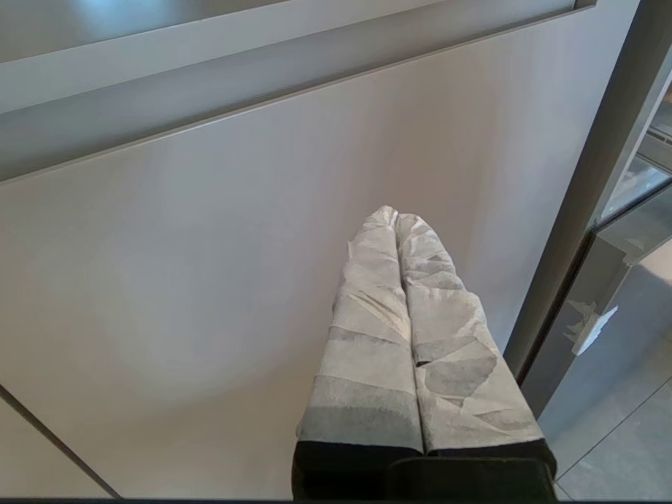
Of the surface at (x=368, y=62) and the surface at (x=102, y=71), which has the smaller depth? Answer: The surface at (x=102, y=71).
Please estimate how far the surface at (x=210, y=420) lies from the surface at (x=294, y=9). (Unit: m) Answer: 0.339 metres.
In this image, which is closer: the surface at (x=210, y=420) or the surface at (x=576, y=431)? Answer: The surface at (x=210, y=420).
At what distance from the camera does the surface at (x=294, y=9) appear? (Unit: m) Answer: 0.242 metres.
Can you tell how far the surface at (x=193, y=174) is from the camera? (Unit: m) Answer: 0.264 metres.
camera to the surface at (x=62, y=134) distance pls
(Unit: m) Answer: 0.223 metres.
